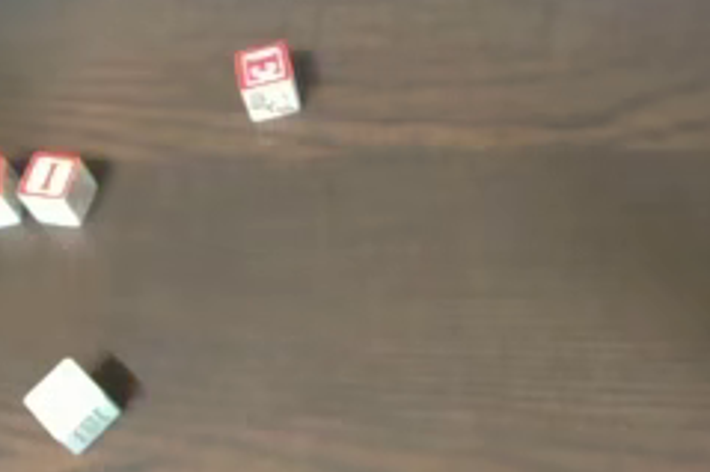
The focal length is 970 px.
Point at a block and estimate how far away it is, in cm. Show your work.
Location: (72, 408)
Edges: (45, 380), (99, 435)
Apparent size = √((99 - 45)² + (435 - 380)²) = 77 px
Actual size ≈ 3.8 cm
Depth = focal length · actual size / apparent size = 970 · 3.8 / 77 = 47.9 cm
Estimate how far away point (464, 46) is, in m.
0.564
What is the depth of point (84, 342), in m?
0.521
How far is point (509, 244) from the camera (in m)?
0.491
